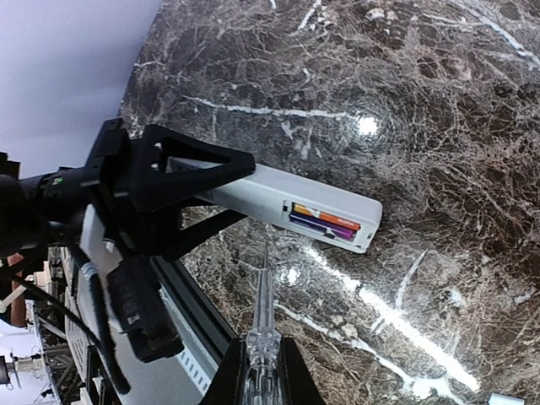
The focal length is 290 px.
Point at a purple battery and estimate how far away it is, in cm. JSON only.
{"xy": [314, 223], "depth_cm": 18.6}
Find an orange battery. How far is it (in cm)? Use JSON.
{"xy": [299, 208], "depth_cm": 18.2}
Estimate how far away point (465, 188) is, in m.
0.15
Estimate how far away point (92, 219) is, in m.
0.15
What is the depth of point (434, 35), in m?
0.16
